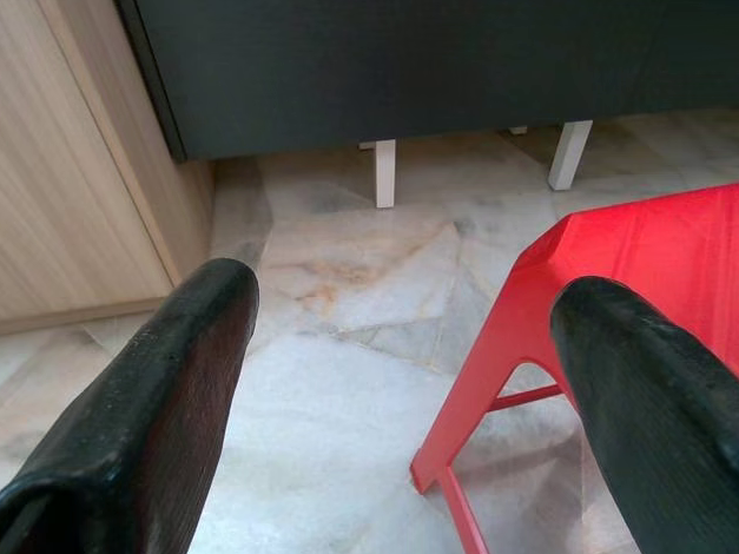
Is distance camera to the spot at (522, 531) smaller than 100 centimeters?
yes
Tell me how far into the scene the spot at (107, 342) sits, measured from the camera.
80.3 centimeters
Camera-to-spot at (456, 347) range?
79.5 centimeters
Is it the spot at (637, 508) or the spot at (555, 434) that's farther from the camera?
the spot at (555, 434)
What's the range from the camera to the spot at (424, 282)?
89.5 centimeters
